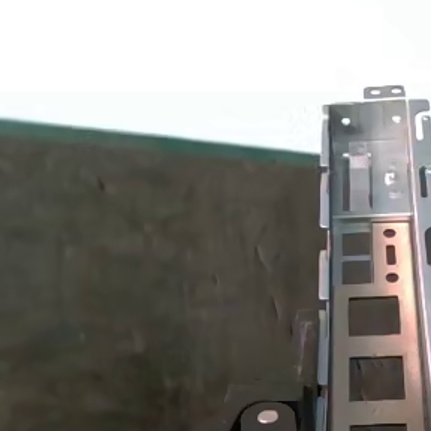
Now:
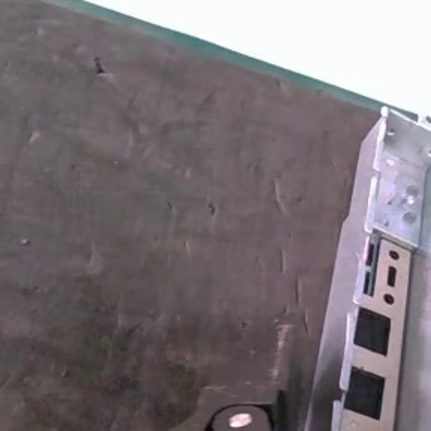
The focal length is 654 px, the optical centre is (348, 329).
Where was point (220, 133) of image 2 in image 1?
[206, 217]
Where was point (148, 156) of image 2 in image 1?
[156, 248]
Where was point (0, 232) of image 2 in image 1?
[64, 335]
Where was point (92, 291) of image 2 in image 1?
[141, 365]
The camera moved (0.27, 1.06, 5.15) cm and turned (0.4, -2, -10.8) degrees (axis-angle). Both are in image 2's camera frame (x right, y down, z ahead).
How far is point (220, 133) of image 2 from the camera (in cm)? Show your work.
In image 1: (206, 217)
Lens distortion: small
Without the rotation = (206, 217) rotated by (-0.4, 2, 10.8) degrees = (253, 200)
Parallax in y = 200 - 133 = 67 px
Pixels from centre = 200 - 329 = -129 px
Depth = (focal length * move down - pixels from centre * move ahead) / parallax = (654 * 1.06 - (-129) * 5.15) / 67 = (693.24 - (-664.35)) / 67 = 1357.59 / 67 = 20.3 cm
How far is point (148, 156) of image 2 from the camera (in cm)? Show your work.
In image 1: (156, 248)
Lens distortion: small
Without the rotation = (156, 248) rotated by (-0.4, 2, 10.8) degrees = (198, 221)
Parallax in y = 221 - 156 = 65 px
Pixels from centre = 221 - 329 = -108 px
Depth = (focal length * move down - pixels from centre * move ahead) / parallax = (654 * 1.06 - (-108) * 5.15) / 65 = (693.24 - (-556.2)) / 65 = 1249.44 / 65 = 19.2 cm
